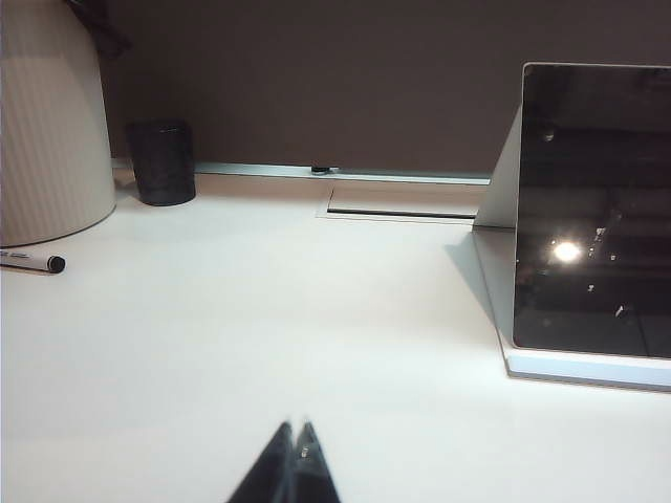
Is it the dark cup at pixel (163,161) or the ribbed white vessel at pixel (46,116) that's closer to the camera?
the ribbed white vessel
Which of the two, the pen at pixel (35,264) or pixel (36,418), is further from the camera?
the pen at pixel (35,264)
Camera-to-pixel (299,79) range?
67.1 cm
